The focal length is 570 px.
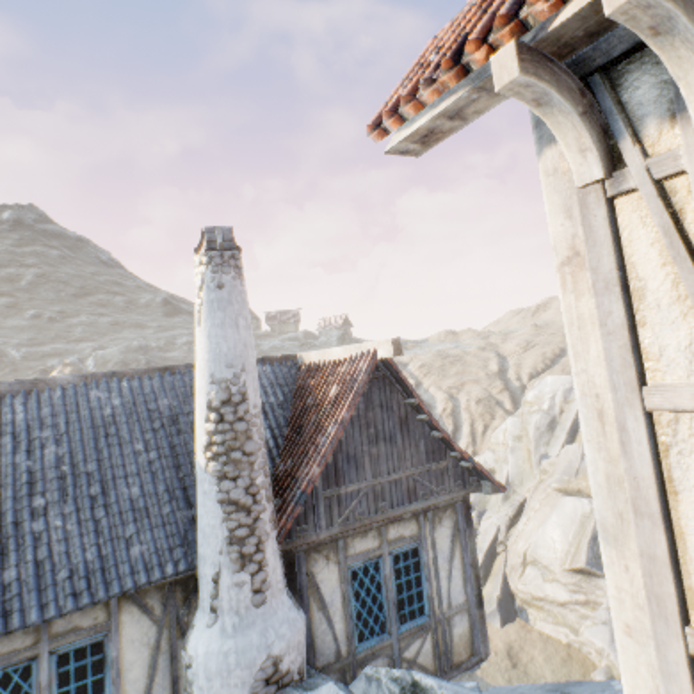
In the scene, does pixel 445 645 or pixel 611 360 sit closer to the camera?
pixel 611 360

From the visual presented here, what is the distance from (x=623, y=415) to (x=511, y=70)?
4.90ft

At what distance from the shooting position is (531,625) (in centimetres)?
3019

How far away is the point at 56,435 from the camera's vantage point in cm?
978

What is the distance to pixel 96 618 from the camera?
28.7 feet

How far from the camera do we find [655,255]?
2182 millimetres

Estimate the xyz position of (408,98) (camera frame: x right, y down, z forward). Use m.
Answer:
(0.32, -1.27, 2.74)

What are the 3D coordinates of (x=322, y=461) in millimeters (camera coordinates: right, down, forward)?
(-342, 1758, 9478)

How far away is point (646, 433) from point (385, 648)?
368 inches

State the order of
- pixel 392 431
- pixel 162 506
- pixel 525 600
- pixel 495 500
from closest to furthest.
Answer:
pixel 162 506 < pixel 392 431 < pixel 525 600 < pixel 495 500

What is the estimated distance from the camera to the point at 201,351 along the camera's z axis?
8836mm

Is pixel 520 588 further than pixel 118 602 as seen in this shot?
Yes

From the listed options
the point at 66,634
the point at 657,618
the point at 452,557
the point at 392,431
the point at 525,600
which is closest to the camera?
the point at 657,618

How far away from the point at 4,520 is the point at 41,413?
1.89 m

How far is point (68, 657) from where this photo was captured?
8.54 m

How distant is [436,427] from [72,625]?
6300 mm

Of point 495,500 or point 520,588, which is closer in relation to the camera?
point 520,588

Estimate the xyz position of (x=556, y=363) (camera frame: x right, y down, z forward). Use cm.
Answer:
(2099, 136, 5630)

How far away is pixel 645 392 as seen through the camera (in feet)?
7.48

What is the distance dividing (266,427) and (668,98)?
992cm

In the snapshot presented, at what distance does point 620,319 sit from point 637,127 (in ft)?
2.61

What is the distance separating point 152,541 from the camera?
29.8 ft

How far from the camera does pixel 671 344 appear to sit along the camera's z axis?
2.18 m
